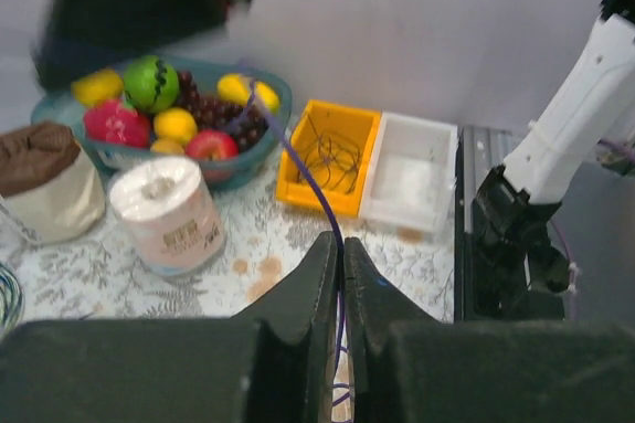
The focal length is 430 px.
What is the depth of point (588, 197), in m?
0.701
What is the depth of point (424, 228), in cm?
59.9
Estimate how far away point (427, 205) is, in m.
0.666
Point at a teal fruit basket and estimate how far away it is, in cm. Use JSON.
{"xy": [229, 173], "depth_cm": 62.1}
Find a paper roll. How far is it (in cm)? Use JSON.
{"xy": [160, 199], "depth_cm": 49.8}
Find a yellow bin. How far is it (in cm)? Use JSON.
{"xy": [335, 135], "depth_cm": 72.6}
